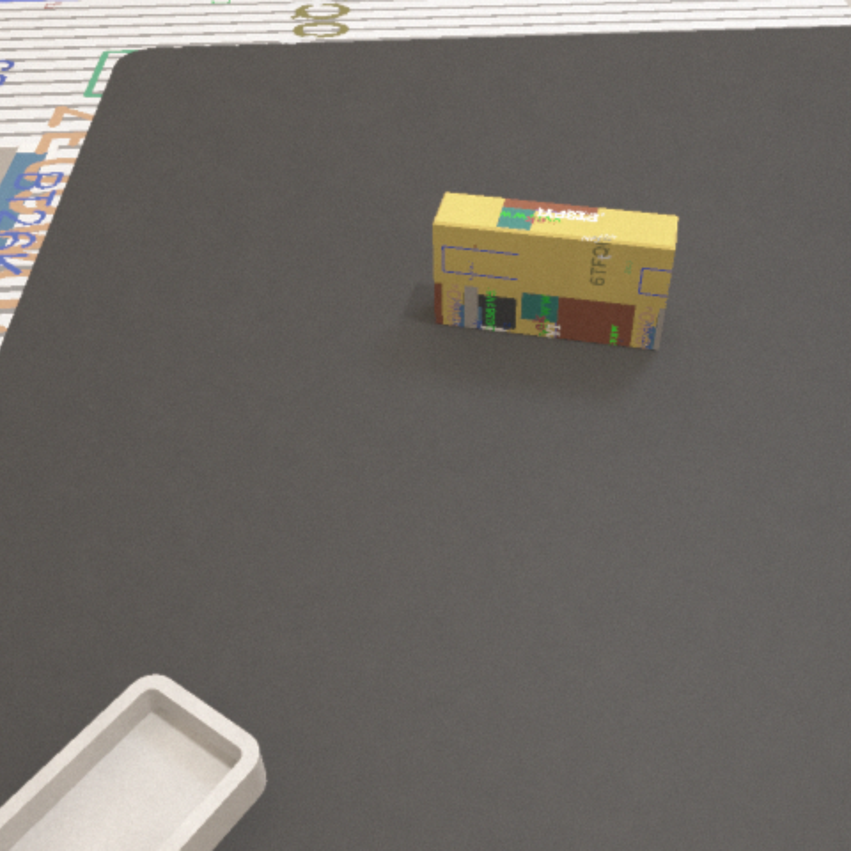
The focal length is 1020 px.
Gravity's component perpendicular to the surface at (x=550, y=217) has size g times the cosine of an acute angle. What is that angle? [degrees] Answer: 0
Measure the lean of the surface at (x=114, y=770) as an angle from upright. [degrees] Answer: 90
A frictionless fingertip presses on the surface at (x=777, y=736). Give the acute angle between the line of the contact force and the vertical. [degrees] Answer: 0
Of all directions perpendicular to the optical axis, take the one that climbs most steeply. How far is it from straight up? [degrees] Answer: 43
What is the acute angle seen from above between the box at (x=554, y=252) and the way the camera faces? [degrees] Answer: 76
